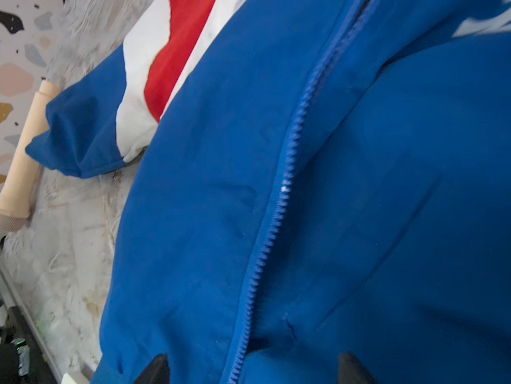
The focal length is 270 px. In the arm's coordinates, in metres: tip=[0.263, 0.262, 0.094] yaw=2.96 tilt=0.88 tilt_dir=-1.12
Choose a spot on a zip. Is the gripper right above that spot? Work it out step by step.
Zip: at (366, 2)
Going straight down, the gripper lands at: (312, 337)
Offset right in the image ≈ 0.045 m
Offset up in the image ≈ 0.142 m
Image right, in the arm's axes = (cos(yaw), sin(yaw)) = (cos(2.96), sin(2.96)) = (-0.984, 0.181)
Image up, in the arm's axes = (-sin(yaw), cos(yaw)) = (-0.181, -0.984)
Move = offset right × image right + offset up × image up = 0.045 × (-0.984, 0.181) + 0.142 × (-0.181, -0.984) = (-0.070, -0.132) m
New position = tip + move = (0.263, 0.262) + (-0.070, -0.132) = (0.193, 0.130) m
Length of the move = √((-0.070)² + (-0.132)²) = 0.149 m
Lined up (within 0.02 m)? 0.149 ≥ 0.02, so no
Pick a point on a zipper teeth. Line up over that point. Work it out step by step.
Zipper teeth: at (355, 23)
Going straight down, the gripper lands at: (312, 337)
Offset right in the image ≈ 0.040 m
Offset up in the image ≈ 0.135 m
Image right, in the arm's axes = (cos(yaw), sin(yaw)) = (cos(2.96), sin(2.96)) = (-0.984, 0.181)
Image up, in the arm's axes = (-sin(yaw), cos(yaw)) = (-0.181, -0.984)
Move = offset right × image right + offset up × image up = 0.040 × (-0.984, 0.181) + 0.135 × (-0.181, -0.984) = (-0.064, -0.126) m
New position = tip + move = (0.263, 0.262) + (-0.064, -0.126) = (0.199, 0.136) m
Length of the move = √((-0.064)² + (-0.126)²) = 0.141 m
Lined up already (within 0.02 m)? 0.141 ≥ 0.02, so no
